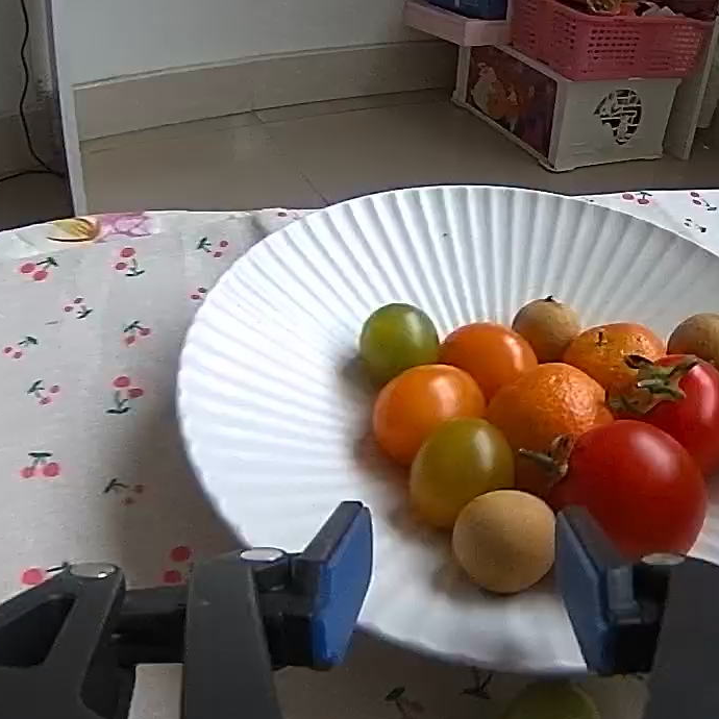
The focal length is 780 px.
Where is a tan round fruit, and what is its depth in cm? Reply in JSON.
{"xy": [506, 532], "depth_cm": 18.0}
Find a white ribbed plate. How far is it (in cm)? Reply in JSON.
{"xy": [275, 405], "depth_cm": 22.8}
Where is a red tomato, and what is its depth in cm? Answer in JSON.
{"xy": [640, 486], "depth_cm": 18.4}
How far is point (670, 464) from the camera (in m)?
0.19
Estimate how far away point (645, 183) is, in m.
1.19
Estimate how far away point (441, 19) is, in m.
1.21
